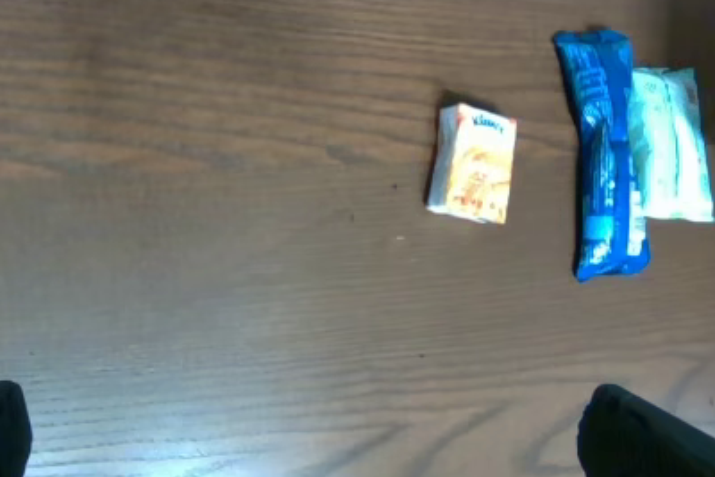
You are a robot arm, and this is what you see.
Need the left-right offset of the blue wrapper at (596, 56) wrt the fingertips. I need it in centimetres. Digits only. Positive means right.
22.8
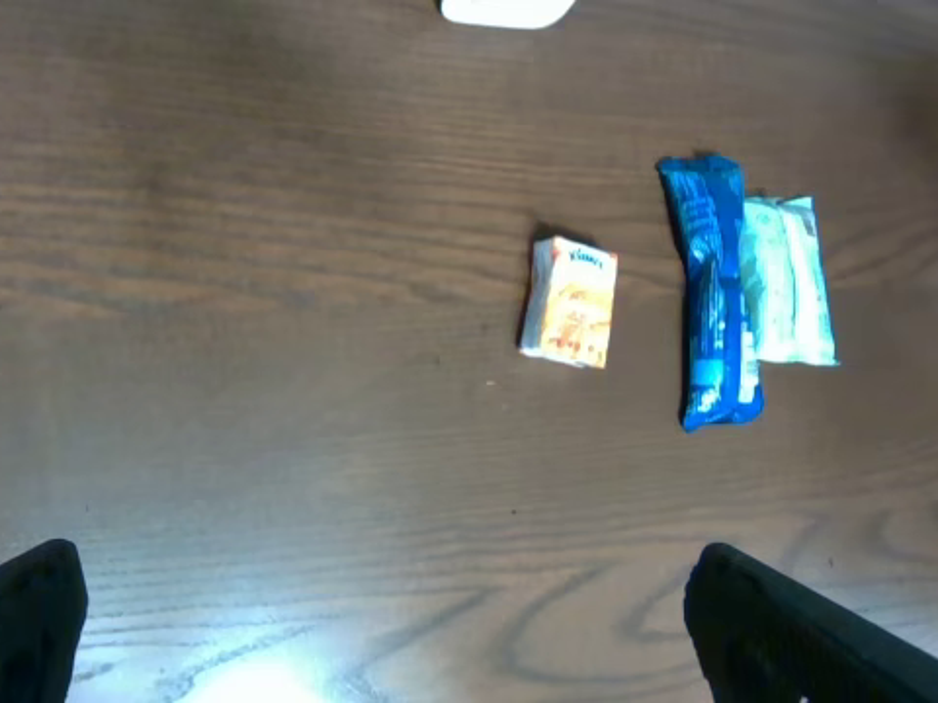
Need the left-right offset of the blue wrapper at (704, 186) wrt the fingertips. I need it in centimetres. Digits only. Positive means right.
22.7
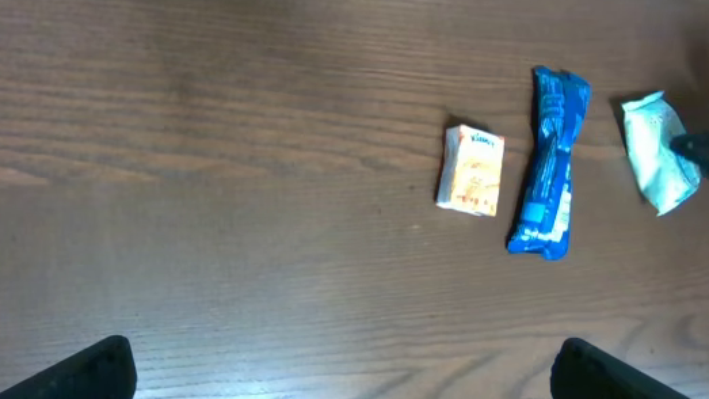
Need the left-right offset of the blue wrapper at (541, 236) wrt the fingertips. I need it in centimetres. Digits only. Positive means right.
19.5
